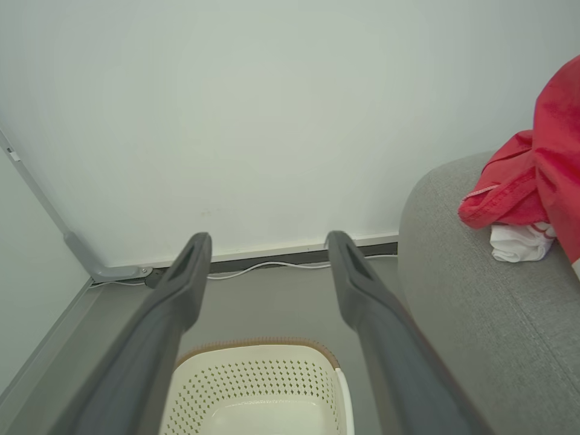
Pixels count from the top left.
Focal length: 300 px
How far from the camera would you say point (x=367, y=188) is? Roughly 681 mm.
Is point (x=430, y=224) less than 900 mm from the camera? Yes.
1400 mm — is point (x=290, y=226) closer than that to the camera? Yes.
Tell me how far into the scene point (x=87, y=320) sits, measured from the camera. Roughly 756 mm.
How distant is point (x=367, y=188) from point (x=201, y=19)? Roughly 466 mm.
is point (x=49, y=25) closer than 300 mm to the camera No.
Looking at this photo, what's the depth of point (x=97, y=25)? Roughly 505 mm.
